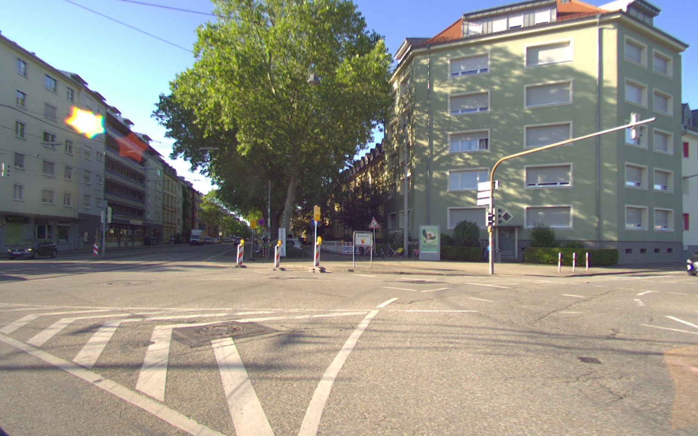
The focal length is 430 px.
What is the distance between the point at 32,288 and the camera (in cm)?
831

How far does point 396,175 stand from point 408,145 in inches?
362

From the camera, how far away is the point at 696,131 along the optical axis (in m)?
35.7

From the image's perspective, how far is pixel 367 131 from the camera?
28942 mm

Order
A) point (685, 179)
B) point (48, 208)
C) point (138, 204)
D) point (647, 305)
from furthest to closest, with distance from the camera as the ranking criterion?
1. point (138, 204)
2. point (48, 208)
3. point (685, 179)
4. point (647, 305)

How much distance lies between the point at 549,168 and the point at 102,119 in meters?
50.4

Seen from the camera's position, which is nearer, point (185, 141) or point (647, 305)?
point (647, 305)

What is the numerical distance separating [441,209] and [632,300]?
25643 millimetres

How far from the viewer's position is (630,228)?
98.1 feet

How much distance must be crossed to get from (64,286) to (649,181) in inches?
1421

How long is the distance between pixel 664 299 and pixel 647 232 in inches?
1053

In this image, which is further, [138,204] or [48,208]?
[138,204]

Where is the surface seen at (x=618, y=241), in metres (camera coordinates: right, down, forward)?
(18.19, 1.53, 29.37)

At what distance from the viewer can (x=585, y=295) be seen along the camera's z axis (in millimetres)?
9146

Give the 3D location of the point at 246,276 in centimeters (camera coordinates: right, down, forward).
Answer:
(-265, 149, 1111)

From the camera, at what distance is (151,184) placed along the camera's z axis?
249ft

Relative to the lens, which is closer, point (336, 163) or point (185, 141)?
point (185, 141)

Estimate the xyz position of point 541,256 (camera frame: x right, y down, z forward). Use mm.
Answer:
(12393, 2432, 27894)

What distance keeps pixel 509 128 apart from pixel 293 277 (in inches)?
1036

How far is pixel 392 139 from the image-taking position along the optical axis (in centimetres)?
4240

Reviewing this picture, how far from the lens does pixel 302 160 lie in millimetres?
32356

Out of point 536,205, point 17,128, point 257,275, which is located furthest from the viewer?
point 17,128

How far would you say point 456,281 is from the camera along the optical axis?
1128cm
